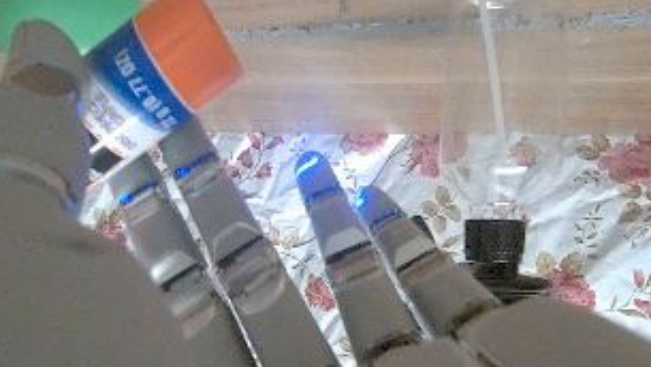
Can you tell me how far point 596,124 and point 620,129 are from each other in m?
0.032

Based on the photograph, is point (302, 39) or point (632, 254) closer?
point (302, 39)

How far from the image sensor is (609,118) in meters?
0.493

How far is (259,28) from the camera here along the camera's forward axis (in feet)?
1.135

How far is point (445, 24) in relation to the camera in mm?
330

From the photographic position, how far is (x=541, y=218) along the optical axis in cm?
53.6

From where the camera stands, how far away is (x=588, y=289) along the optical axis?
0.504 metres

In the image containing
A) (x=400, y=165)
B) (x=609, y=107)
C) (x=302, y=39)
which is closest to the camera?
(x=302, y=39)

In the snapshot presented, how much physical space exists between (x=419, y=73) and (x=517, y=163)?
0.168 meters

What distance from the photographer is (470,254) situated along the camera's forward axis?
0.260m

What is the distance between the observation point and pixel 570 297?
0.505 meters

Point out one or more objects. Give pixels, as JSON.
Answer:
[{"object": "orange cap", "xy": [186, 37]}]

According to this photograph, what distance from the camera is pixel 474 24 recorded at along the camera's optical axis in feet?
1.064

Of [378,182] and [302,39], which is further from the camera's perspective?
[378,182]

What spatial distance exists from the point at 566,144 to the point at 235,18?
40.0cm

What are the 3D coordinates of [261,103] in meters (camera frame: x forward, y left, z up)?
(0.498, 0.066, 0.072)

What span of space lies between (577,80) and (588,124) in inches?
5.13

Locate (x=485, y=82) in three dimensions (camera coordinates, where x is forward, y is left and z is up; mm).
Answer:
(269, -85, 48)
